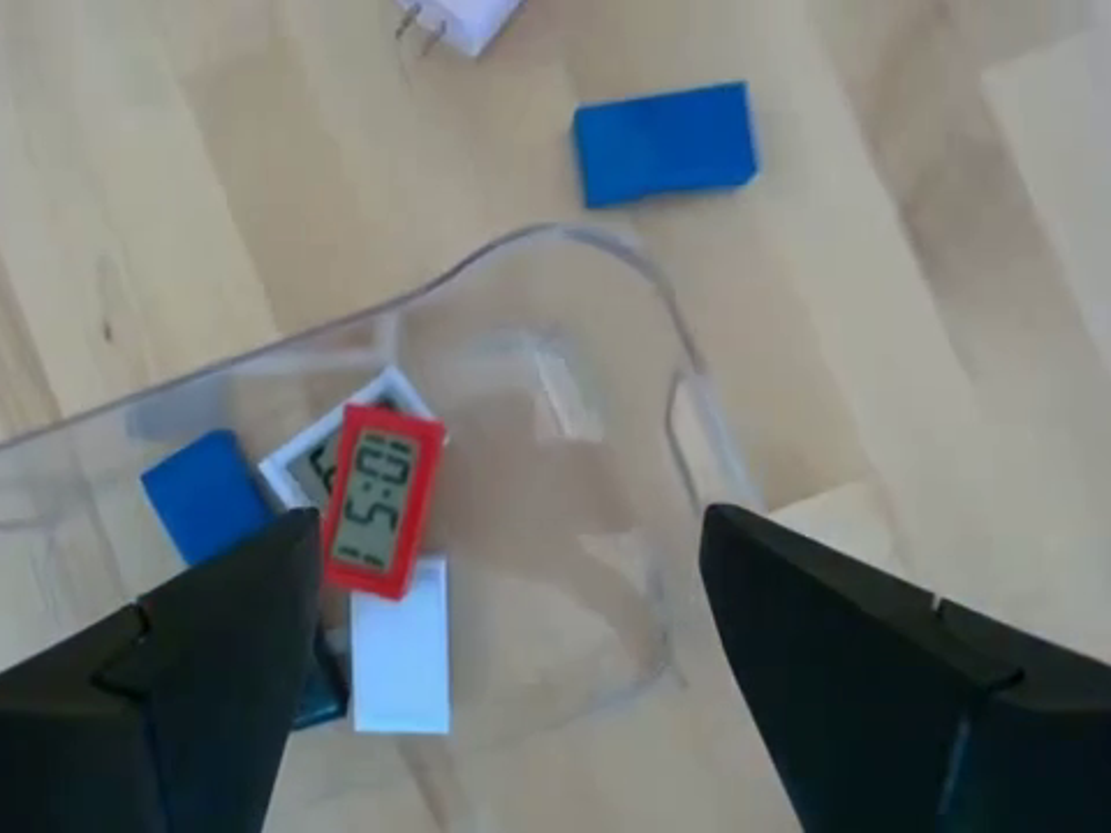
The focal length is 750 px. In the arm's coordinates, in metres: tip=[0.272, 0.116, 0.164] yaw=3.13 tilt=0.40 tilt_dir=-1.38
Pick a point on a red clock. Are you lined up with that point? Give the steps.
Red clock: pixel (390, 452)
Spot straight below the gripper: (518, 476)
Error right in the image ≈ -0.044 m
Error up in the image ≈ 0.010 m
Image right, in the arm's axes = (cos(yaw), sin(yaw)) = (cos(3.13), sin(3.13)) = (-1.000, 0.012)
Image up, in the arm's axes = (-sin(yaw), cos(yaw)) = (-0.012, -1.000)
Move = error right × image right + error up × image up = -0.044 × (-1.000, 0.012) + 0.010 × (-0.012, -1.000) = (0.044, -0.011) m
Target = tip + move = (0.272, 0.116) + (0.044, -0.011) = (0.316, 0.105) m
Distance to move = √(0.044² + (-0.011)²) = 0.045 m
Lined up (within 0.02 m)? 0.045 ≥ 0.02, so no
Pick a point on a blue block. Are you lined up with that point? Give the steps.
Blue block: pixel (663, 142)
Spot straight below the gripper: (518, 476)
Error right in the image ≈ 0.053 m
Error up in the image ≈ 0.124 m
Image right, in the arm's axes = (cos(yaw), sin(yaw)) = (cos(3.13), sin(3.13)) = (-1.000, 0.012)
Image up, in the arm's axes = (-sin(yaw), cos(yaw)) = (-0.012, -1.000)
Move = error right × image right + error up × image up = 0.053 × (-1.000, 0.012) + 0.124 × (-0.012, -1.000) = (-0.054, -0.123) m
Target = tip + move = (0.272, 0.116) + (-0.054, -0.123) = (0.218, -0.007) m
Distance to move = √((-0.054)² + (-0.123)²) = 0.134 m
Lined up (within 0.02 m)? 0.134 ≥ 0.02, so no
